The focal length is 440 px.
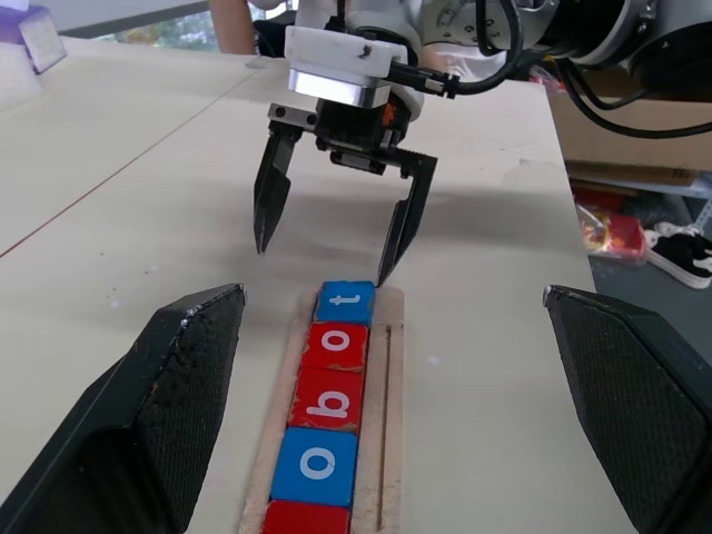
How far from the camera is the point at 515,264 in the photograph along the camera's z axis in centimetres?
30.0

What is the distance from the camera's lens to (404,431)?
203 millimetres

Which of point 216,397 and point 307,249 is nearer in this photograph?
point 216,397

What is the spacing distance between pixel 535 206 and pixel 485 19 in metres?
0.157

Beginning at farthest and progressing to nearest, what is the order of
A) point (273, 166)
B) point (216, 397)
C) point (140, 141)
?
point (140, 141) > point (273, 166) > point (216, 397)

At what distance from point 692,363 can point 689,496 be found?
19 millimetres

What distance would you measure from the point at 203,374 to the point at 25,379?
0.189m

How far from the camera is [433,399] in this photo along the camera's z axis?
0.217 meters

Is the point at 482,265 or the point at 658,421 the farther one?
the point at 482,265

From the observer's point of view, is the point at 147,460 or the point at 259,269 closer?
the point at 147,460

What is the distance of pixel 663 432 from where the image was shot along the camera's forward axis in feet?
0.210

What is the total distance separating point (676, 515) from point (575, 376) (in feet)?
0.100

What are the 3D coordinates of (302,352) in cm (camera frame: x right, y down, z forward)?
(-2.8, 4.3, 23.4)

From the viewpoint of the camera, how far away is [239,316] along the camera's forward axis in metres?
0.101

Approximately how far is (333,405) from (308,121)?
158 mm

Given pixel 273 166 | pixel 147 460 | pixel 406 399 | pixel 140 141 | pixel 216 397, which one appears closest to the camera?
pixel 147 460

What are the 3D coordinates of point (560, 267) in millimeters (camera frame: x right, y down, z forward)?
(141, -3, 301)

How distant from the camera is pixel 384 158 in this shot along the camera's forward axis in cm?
25.6

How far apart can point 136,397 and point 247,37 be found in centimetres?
90.9

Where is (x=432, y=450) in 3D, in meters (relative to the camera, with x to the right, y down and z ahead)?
(0.034, 0.080, 0.196)

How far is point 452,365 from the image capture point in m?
0.234

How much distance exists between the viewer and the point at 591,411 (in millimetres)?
83

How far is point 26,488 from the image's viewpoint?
5.2cm
